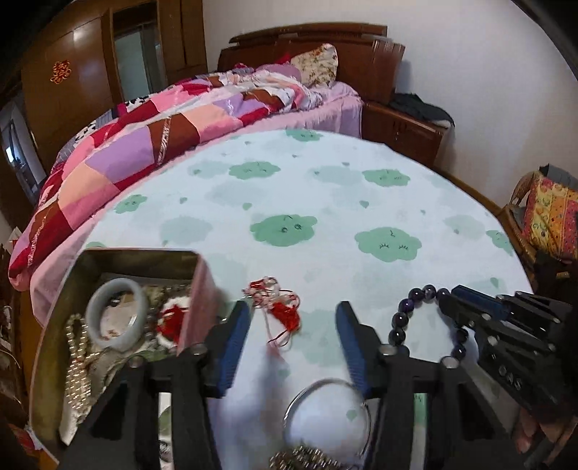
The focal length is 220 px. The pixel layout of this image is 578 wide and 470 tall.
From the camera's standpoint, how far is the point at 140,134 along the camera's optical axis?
569mm

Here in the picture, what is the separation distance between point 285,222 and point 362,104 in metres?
1.343

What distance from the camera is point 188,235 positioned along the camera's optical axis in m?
0.221

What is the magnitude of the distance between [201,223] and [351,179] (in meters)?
0.194

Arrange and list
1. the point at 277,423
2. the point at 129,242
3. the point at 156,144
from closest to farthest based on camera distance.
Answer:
1. the point at 277,423
2. the point at 129,242
3. the point at 156,144

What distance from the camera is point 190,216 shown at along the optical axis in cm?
24.0

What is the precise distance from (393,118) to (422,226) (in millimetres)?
1215

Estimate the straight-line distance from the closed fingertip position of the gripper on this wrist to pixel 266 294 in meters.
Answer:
0.051

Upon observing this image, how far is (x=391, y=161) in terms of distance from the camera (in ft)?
1.001

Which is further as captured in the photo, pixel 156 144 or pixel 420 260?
pixel 156 144

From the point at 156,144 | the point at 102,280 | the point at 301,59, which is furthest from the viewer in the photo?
the point at 301,59

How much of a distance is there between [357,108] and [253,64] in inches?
50.04

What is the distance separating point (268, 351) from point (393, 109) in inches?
58.75

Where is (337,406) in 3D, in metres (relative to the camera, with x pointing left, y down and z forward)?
(-0.031, 0.106, 0.120)

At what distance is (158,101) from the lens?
74.2 cm

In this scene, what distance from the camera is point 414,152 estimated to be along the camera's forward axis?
1.083m

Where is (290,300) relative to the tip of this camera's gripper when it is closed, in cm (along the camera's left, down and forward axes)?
(0.0, 0.7, 4.4)

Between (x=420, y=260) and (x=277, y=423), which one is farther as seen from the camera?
(x=420, y=260)

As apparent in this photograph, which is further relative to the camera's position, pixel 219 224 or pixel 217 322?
pixel 219 224

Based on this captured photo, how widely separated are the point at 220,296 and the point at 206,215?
0.107m

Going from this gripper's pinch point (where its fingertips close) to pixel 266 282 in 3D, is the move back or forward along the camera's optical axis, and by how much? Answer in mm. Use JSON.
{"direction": "forward", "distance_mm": 55}

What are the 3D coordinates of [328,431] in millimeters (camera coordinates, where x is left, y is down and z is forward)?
(-25, 120, 108)

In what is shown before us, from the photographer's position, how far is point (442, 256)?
19.5 centimetres

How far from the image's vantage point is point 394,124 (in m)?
1.079

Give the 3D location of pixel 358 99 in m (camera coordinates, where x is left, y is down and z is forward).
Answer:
(-0.432, -0.956, 1.141)

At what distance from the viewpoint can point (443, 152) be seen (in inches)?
44.59

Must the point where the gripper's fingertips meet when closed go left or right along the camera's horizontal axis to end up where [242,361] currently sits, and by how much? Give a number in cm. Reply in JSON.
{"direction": "left", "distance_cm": 3.5}
